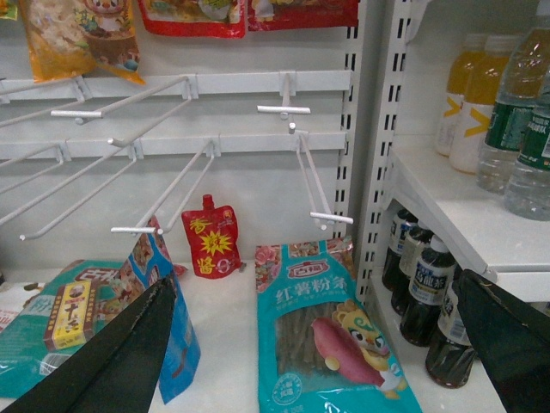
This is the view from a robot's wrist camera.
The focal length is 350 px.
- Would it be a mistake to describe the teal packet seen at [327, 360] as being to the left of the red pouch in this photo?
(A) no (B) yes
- B
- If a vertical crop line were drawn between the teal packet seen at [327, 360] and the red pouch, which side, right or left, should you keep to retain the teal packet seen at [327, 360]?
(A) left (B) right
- B
